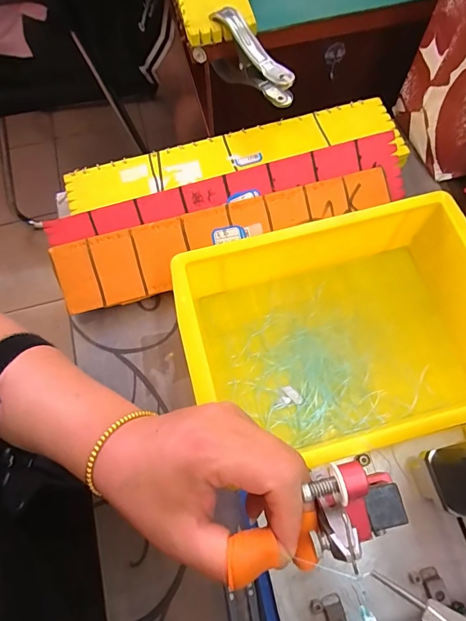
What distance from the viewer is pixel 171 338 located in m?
0.37

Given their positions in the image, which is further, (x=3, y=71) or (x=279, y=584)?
(x=3, y=71)

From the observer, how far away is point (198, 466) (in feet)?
0.63

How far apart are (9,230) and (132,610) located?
132.3 centimetres

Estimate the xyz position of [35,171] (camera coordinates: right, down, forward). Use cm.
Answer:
(-83.9, -59.2, 167.4)

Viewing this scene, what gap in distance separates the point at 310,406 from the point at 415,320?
131 millimetres

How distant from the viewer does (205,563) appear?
188 millimetres

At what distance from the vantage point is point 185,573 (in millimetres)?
303

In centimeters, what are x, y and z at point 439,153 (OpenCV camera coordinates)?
(21.5, -16.4, 41.0)

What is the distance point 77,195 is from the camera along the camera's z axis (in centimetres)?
40.8

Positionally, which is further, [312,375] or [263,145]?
[263,145]

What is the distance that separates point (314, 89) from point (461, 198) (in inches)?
9.60

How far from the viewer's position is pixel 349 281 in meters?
0.38

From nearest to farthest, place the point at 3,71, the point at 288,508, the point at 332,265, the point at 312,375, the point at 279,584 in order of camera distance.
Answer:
the point at 288,508
the point at 279,584
the point at 312,375
the point at 332,265
the point at 3,71

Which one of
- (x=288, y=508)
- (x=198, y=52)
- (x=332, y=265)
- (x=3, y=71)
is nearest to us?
(x=288, y=508)

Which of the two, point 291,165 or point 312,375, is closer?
point 312,375

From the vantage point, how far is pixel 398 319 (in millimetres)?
368

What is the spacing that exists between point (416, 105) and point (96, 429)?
44.2 cm

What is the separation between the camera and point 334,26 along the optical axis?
1.464ft

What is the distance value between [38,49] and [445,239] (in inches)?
35.08

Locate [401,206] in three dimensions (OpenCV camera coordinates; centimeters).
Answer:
(14.3, -8.8, 33.3)

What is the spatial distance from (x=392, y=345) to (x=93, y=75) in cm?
86.4

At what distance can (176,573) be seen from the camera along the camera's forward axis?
30.2cm
